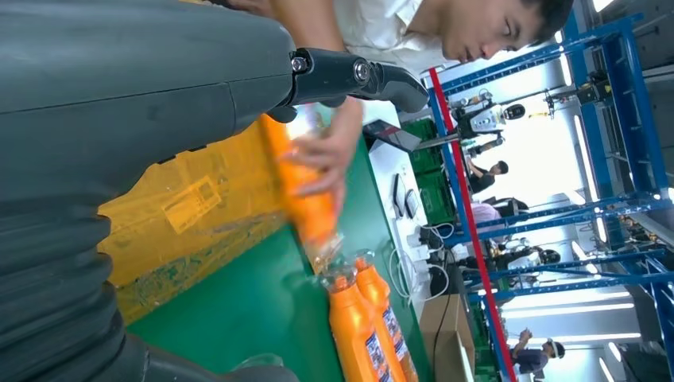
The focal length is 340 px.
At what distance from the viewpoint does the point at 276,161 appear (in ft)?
1.675

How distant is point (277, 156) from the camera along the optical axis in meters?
0.508

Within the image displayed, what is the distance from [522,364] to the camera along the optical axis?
12.677 ft
